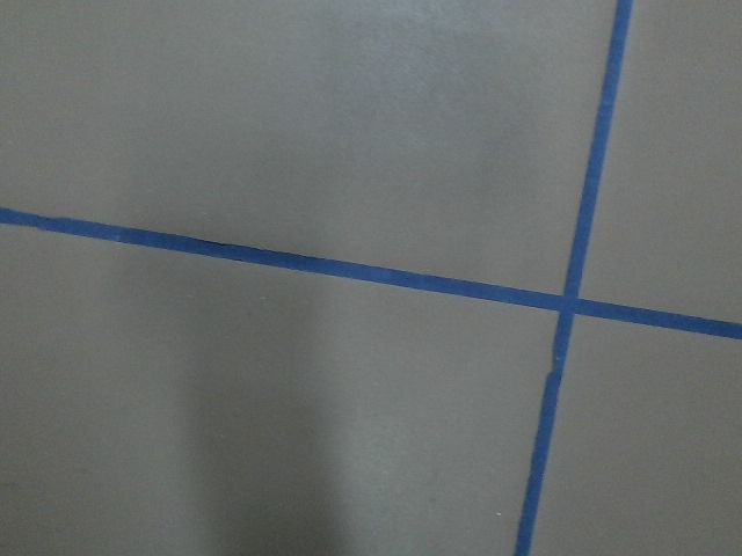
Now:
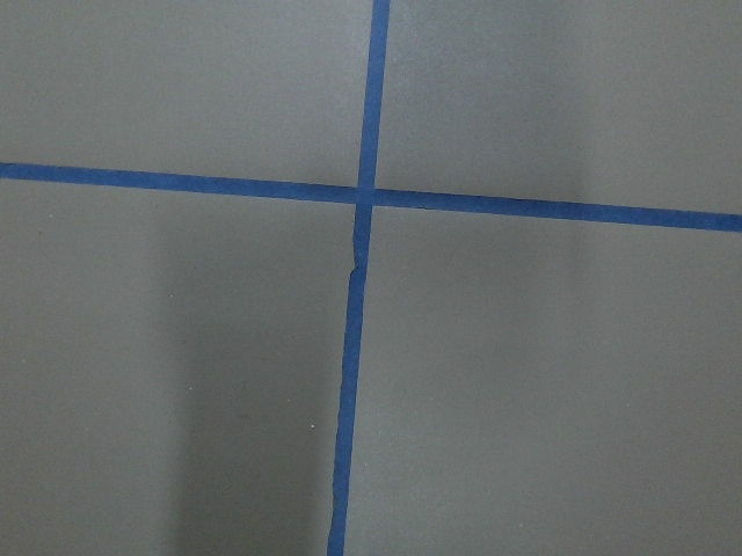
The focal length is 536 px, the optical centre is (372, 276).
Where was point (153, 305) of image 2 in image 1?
[319, 385]
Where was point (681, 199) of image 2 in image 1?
out of view
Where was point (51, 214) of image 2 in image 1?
[224, 289]
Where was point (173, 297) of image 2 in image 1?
[339, 378]
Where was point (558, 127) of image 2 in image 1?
[717, 252]
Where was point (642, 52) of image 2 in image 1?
out of view
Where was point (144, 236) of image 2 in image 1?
[316, 319]
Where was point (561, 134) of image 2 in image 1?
[719, 258]
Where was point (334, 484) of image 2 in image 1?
out of view
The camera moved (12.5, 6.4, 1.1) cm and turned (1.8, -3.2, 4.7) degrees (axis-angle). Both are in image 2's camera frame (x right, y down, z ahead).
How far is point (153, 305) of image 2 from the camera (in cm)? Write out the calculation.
Same point in image 1: (319, 385)
Lens distortion: small
With the camera's turn undone = (319, 385) rotated by (-1.8, 3.2, -4.7) degrees = (359, 405)
Disparity in x = 359 - 153 = 206 px
Pixels from centre = 359 - 372 = -13 px
Depth = (focal length * move right - pixels from centre * move ahead) / disparity = (536 * 12.5 - (-13) * 1.1) / 206 = (6700 - (-14.3)) / 206 = 6714.3 / 206 = 32.6 cm
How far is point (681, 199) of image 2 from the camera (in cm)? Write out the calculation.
Same point in image 1: out of view, so can't triangulate
Estimated depth: about 31.0 cm
